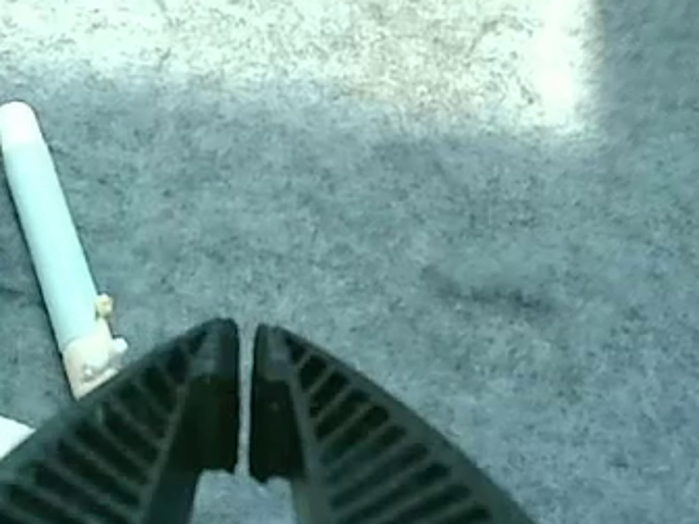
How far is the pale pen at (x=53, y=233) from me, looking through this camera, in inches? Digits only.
8.9

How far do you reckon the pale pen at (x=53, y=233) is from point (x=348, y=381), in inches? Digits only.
5.3

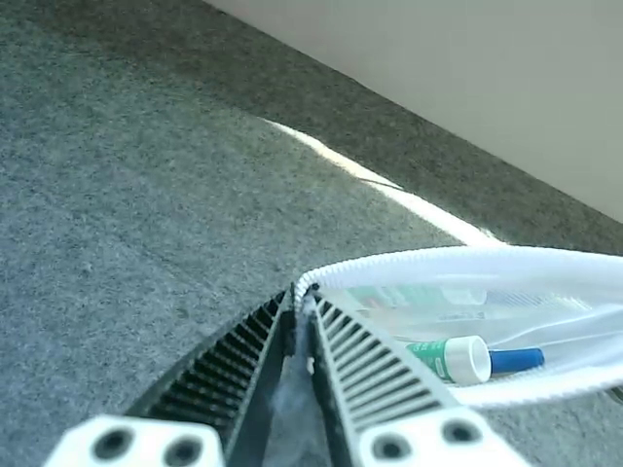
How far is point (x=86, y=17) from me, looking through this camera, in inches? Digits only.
17.0

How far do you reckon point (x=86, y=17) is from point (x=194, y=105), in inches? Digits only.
5.8

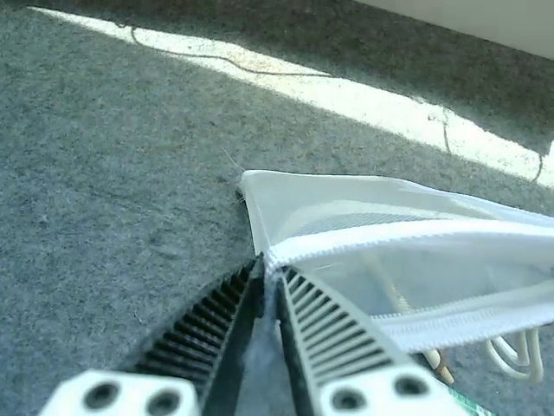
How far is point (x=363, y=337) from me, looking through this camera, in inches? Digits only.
3.6

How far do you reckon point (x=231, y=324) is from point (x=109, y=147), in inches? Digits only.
10.4

